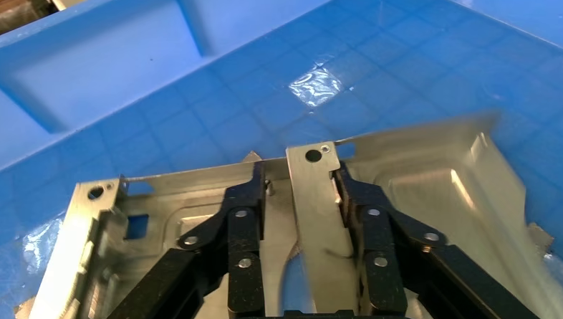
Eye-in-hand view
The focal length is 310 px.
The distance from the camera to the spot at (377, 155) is 0.176 m.
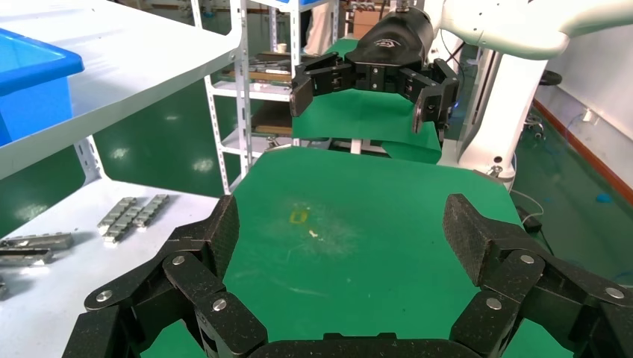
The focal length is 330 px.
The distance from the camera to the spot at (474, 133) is 2.144 m.
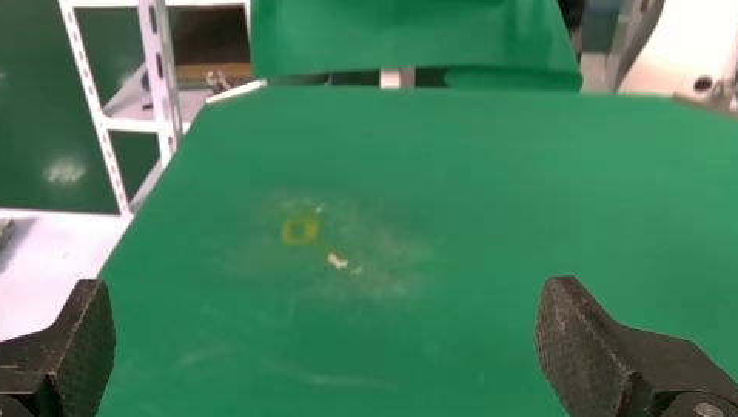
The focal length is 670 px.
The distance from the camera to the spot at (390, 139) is 0.745 m.
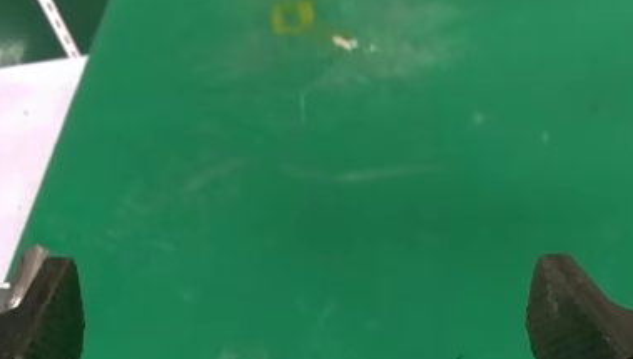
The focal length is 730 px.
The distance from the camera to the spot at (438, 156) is 0.446 m.
